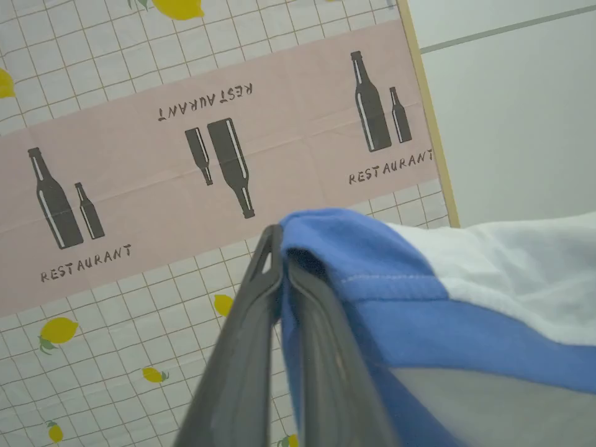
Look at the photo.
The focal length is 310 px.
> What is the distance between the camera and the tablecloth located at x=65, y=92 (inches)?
18.6
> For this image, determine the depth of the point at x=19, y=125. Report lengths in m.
0.468
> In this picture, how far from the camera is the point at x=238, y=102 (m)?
0.527
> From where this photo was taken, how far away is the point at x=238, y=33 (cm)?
50.8
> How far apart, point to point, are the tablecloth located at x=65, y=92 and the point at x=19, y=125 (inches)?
3.9
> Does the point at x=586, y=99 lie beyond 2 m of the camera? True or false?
False.
